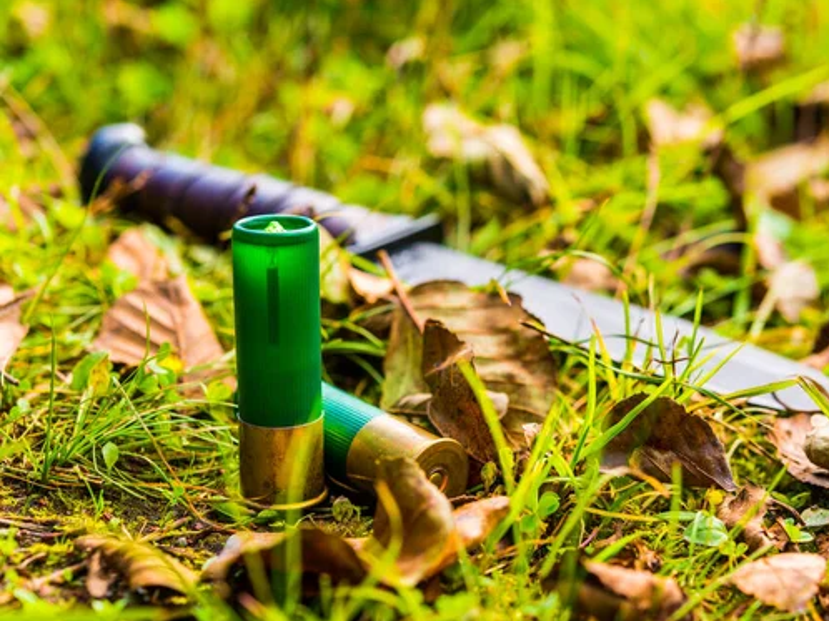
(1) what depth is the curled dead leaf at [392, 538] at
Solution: 0.363 metres
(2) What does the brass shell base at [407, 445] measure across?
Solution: 0.019 metres
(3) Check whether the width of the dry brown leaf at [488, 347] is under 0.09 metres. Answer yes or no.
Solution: Yes
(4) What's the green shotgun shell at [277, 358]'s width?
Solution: 0.020 metres
